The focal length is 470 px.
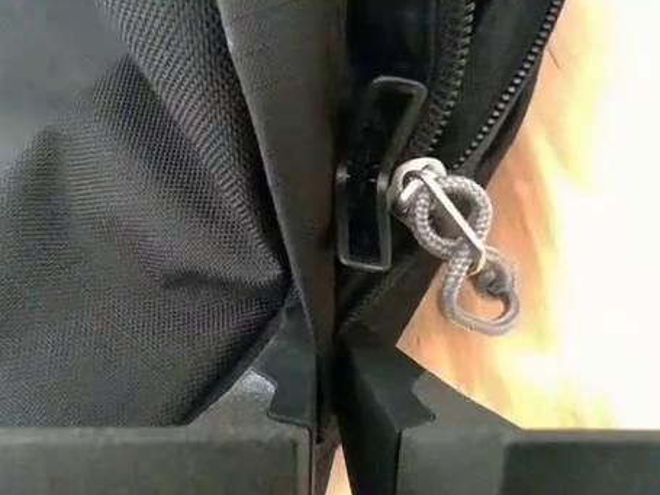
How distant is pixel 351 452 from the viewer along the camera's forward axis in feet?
0.269

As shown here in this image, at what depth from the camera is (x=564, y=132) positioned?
15.4 centimetres

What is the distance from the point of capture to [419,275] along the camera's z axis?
11.7 centimetres

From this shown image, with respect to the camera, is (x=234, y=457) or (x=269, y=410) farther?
(x=269, y=410)

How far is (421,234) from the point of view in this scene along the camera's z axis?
9.6 cm

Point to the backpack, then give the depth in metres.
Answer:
(77, 232), 0.121 metres

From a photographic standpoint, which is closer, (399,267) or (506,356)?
(399,267)

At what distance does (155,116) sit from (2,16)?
0.104 metres

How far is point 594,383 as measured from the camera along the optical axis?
134 millimetres

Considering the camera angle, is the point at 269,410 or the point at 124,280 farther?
the point at 124,280

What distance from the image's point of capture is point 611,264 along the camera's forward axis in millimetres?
139

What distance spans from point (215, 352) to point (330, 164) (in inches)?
2.21

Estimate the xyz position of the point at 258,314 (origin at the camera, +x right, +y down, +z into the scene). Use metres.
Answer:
(-0.017, 0.016, 0.113)

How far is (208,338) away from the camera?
0.115 metres

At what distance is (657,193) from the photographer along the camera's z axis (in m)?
0.139

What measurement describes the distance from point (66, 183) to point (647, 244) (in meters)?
0.160

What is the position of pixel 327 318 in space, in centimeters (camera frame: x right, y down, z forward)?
(-0.1, 1.4, 9.1)
